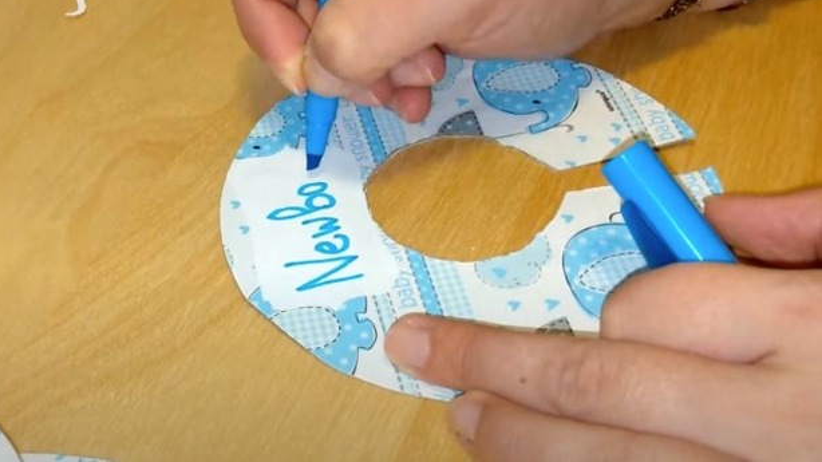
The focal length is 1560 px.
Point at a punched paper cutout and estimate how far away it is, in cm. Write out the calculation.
Pixel: (390, 280)
Edge pixels: (233, 268), (691, 135)
Span in pixels = √((691 - 233)² + (268 - 135)²) = 477 px
Real span ≈ 12.0 cm
Distance = focal length × real span / span in pixels = 1560 × 12.0 / 477 = 39.2 cm
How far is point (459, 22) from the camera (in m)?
0.393
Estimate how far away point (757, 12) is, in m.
0.441
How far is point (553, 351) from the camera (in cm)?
33.7
